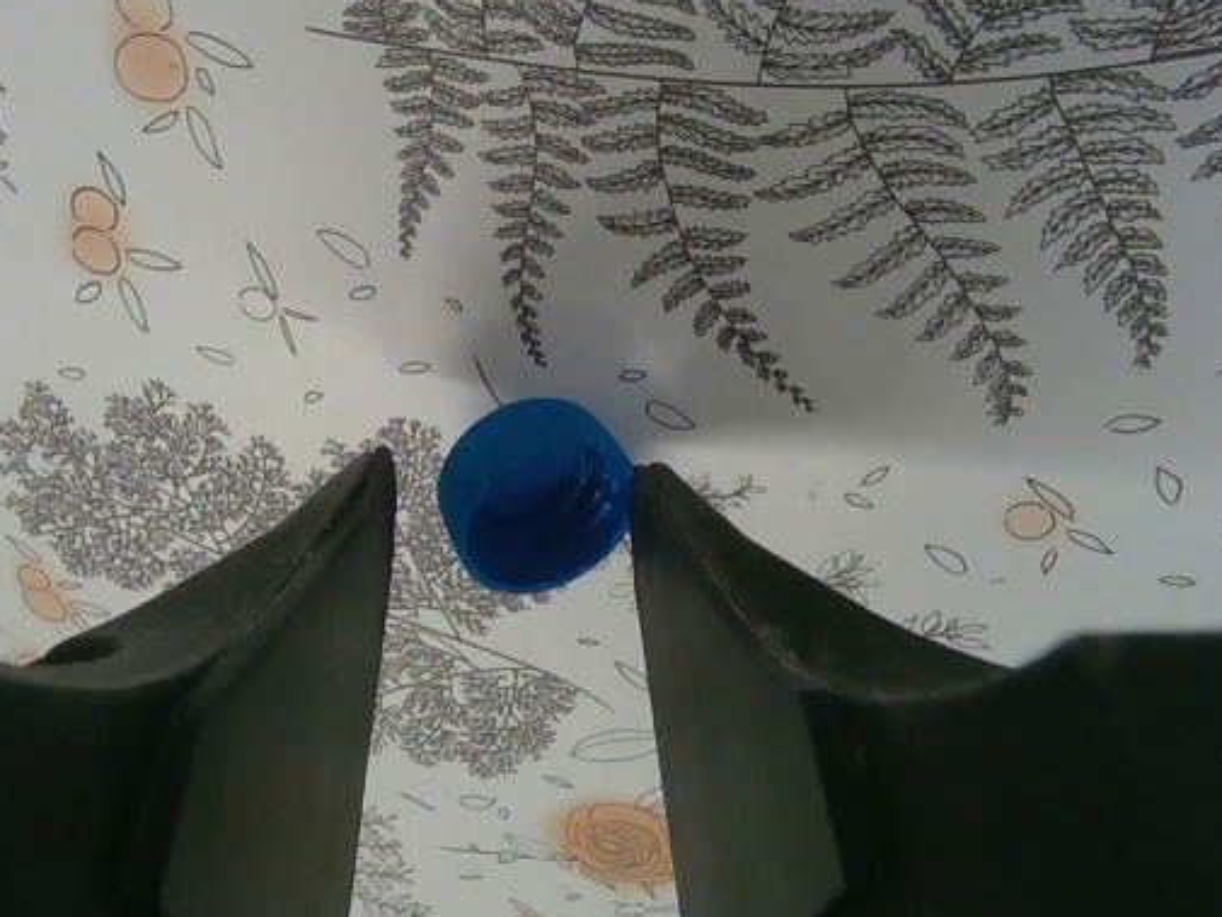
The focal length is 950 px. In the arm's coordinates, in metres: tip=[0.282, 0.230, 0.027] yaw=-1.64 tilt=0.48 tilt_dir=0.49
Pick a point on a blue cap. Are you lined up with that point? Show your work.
Blue cap: pixel (535, 477)
Spot straight below the gripper: (511, 476)
Error right in the image ≈ 0.005 m
Error up in the image ≈ 0.001 m
Image right, in the arm's axes = (cos(yaw), sin(yaw)) = (cos(-1.64), sin(-1.64)) = (-0.069, -0.998)
Image up, in the arm's axes = (-sin(yaw), cos(yaw)) = (0.998, -0.069)
Move = error right × image right + error up × image up = 0.005 × (-0.069, -0.998) + 0.001 × (0.998, -0.069) = (0.001, -0.005) m
Target = tip + move = (0.282, 0.230) + (0.001, -0.005) = (0.283, 0.225) m
Length of the move = √(0.001² + (-0.005)²) = 0.005 m
Lined up (within 0.02 m)? 0.005 < 0.02, so yes
